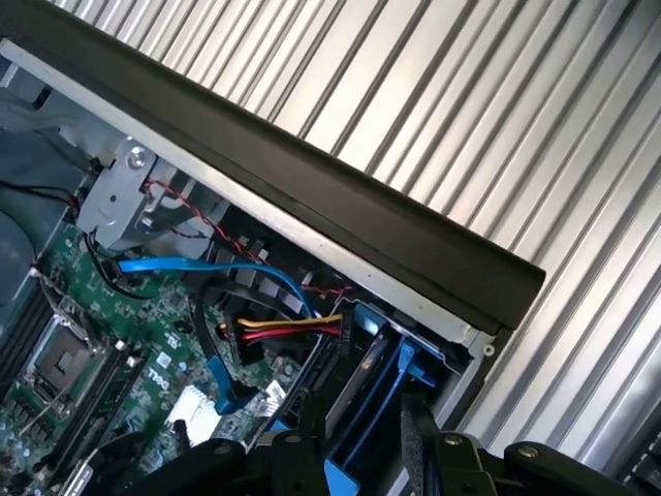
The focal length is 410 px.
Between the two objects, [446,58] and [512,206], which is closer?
[512,206]

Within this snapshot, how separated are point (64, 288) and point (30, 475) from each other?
0.617 ft

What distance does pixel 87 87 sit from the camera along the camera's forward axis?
0.25 meters

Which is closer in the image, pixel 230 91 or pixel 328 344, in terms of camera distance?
pixel 328 344

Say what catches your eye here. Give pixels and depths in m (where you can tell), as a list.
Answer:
- flat blue data cable [190,265]
- flat silver-grey metal disk [353,382]: 0.209 m

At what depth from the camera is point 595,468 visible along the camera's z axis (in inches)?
11.92

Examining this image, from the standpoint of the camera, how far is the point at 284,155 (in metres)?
0.21

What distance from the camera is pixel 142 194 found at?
0.32 m

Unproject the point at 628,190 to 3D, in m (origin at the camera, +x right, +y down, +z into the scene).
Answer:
(0.236, -0.049, 0.318)

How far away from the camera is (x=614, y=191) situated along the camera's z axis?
32.1 cm

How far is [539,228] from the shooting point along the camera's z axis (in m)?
0.33

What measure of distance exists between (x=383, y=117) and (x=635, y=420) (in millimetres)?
318

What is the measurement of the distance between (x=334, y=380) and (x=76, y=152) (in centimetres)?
28.8

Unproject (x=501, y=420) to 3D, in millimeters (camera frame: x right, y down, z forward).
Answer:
(138, 135, 325)

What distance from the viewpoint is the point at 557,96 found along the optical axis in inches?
13.37

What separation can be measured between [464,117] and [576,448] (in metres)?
0.28

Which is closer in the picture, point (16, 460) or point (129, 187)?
point (129, 187)

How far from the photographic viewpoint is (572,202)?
0.33 metres
